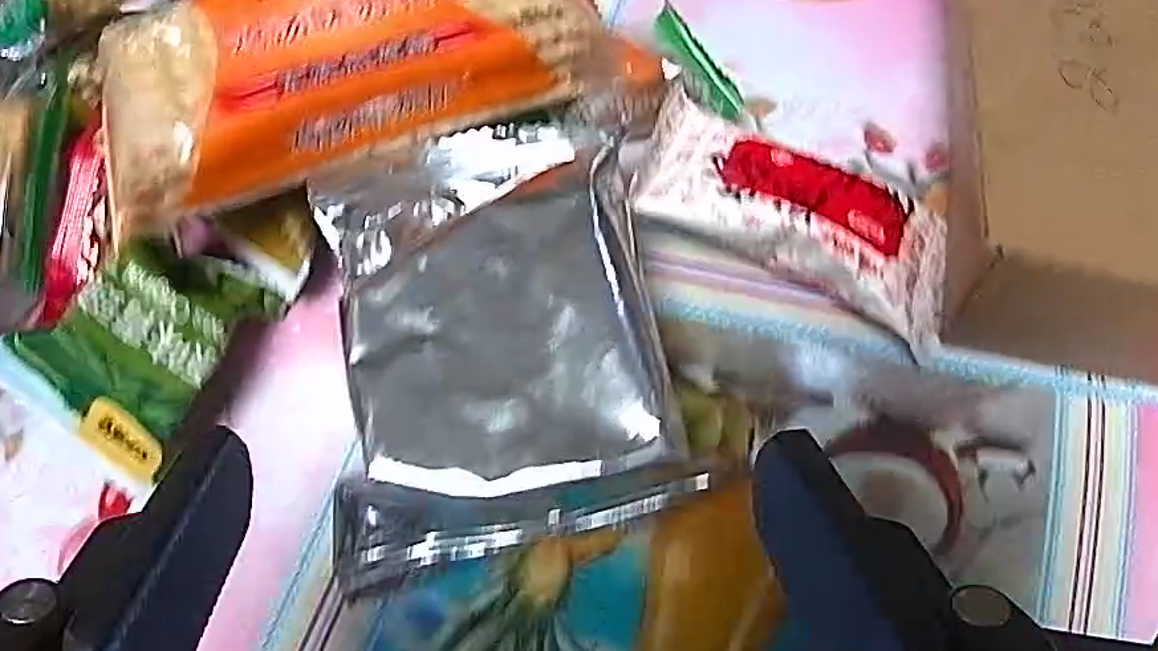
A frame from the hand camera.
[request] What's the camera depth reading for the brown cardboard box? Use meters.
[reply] 0.161 m
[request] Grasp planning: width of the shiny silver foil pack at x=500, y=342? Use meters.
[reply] 0.057 m
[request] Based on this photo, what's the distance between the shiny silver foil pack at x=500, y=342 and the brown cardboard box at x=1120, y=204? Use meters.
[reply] 0.158 m
